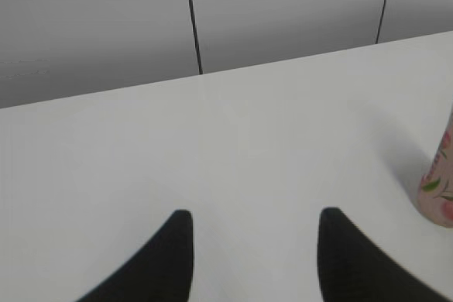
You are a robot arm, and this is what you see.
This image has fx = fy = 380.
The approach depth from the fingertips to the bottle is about 246 millimeters.
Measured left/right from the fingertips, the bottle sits 205 millimeters right.
